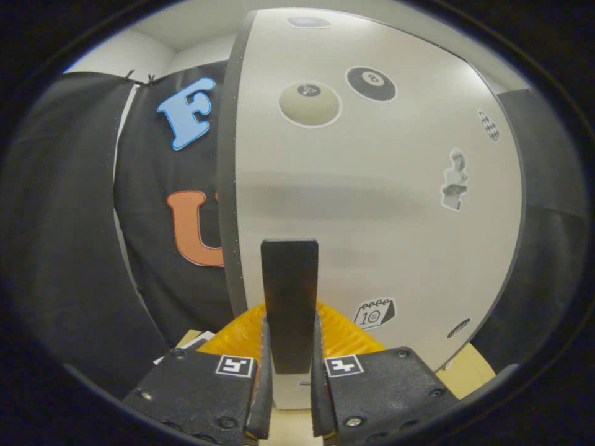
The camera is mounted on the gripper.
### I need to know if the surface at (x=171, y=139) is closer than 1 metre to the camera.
yes

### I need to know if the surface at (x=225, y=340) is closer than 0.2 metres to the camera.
yes

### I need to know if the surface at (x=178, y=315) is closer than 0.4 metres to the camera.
no

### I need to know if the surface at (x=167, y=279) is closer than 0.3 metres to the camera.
no

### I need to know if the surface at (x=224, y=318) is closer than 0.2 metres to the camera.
no

